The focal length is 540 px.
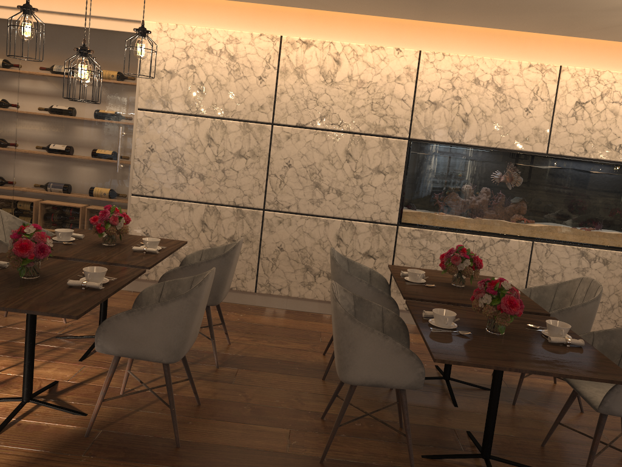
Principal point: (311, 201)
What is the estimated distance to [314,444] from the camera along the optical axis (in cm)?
287

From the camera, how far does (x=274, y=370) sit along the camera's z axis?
3726mm

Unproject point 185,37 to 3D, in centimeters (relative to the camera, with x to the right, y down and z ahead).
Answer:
(-113, -148, 483)

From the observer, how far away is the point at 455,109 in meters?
4.82

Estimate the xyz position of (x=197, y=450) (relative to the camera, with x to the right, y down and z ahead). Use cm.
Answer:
(-57, 124, 270)

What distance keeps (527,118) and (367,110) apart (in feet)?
4.68

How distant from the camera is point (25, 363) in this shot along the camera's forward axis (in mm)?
2863

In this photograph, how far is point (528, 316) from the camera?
3.17 metres

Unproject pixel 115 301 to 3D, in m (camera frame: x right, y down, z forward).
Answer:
(-1.74, 0.88, 4.79)

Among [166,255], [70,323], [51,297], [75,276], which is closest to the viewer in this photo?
[51,297]

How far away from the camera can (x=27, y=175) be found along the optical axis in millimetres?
5064

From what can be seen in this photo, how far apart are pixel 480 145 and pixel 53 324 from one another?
3.85 metres

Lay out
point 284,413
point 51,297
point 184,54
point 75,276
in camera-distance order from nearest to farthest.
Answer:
point 51,297 → point 75,276 → point 284,413 → point 184,54

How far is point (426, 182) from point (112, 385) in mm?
3083

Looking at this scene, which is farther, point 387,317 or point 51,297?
point 387,317

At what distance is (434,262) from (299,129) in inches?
68.8

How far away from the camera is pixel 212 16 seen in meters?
4.83

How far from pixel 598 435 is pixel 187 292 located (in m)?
2.16

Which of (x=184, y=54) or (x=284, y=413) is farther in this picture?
(x=184, y=54)

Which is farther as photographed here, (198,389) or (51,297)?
(198,389)

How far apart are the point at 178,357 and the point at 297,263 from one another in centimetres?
241

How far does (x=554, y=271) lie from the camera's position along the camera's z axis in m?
4.95

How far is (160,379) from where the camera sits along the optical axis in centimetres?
342
